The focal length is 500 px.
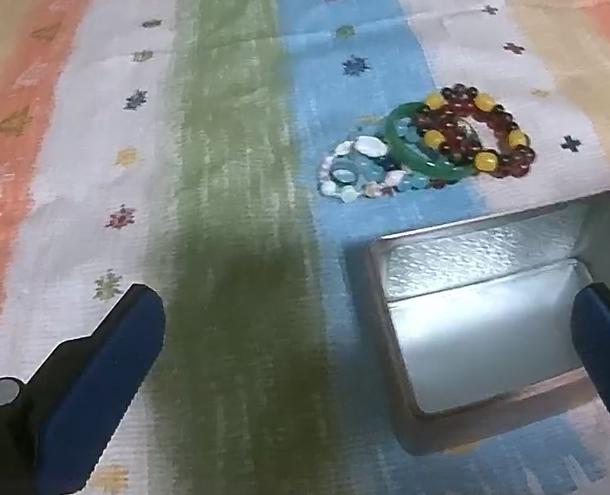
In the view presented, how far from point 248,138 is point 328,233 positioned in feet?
0.333

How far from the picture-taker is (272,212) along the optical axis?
321mm

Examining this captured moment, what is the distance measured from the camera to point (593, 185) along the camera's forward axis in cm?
30.5

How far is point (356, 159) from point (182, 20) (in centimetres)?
25.0

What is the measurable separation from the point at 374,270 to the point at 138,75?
0.975 ft

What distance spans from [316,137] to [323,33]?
0.416 ft

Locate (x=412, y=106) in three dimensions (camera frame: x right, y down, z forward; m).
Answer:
(0.078, -0.102, 0.345)

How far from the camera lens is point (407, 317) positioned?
27.7 centimetres

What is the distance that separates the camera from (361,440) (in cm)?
24.3

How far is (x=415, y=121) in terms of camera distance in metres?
0.336

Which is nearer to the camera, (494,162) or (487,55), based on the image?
(494,162)

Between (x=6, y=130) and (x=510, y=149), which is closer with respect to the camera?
(x=510, y=149)

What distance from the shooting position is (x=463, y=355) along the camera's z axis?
26.1 cm

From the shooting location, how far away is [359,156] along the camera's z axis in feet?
1.104

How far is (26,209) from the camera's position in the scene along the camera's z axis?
343mm

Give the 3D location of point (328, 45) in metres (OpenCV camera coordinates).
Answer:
(0.018, -0.173, 0.406)

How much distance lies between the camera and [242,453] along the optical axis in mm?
243

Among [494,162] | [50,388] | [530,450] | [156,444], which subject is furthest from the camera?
[494,162]

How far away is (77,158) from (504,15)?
399 mm

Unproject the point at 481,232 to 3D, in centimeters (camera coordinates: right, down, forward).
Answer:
(8.9, -0.6, 24.1)

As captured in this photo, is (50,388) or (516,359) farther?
(516,359)

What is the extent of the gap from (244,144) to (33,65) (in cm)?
27.0

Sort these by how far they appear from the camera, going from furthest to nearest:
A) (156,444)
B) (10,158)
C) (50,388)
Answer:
(10,158), (156,444), (50,388)
